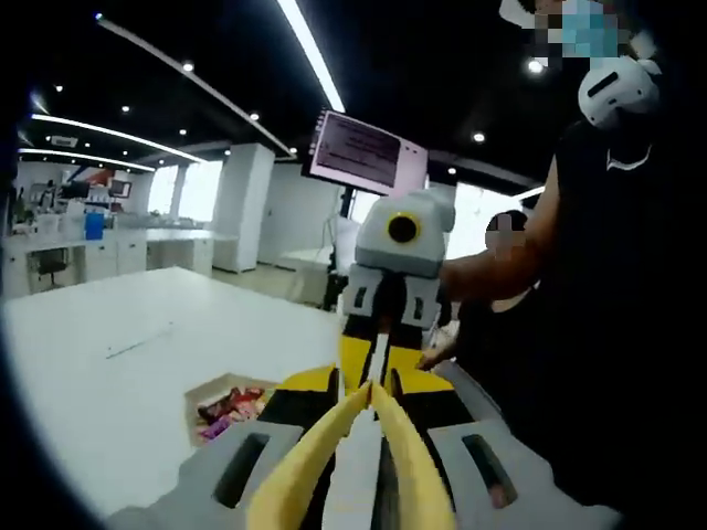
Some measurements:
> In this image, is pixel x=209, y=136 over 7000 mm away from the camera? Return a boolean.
False
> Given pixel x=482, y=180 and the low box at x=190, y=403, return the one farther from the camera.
pixel x=482, y=180
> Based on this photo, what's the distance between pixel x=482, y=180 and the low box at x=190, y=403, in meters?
5.299
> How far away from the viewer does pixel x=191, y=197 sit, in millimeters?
4404
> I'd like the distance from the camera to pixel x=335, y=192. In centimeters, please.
470.9
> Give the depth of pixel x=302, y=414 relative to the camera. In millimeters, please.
66
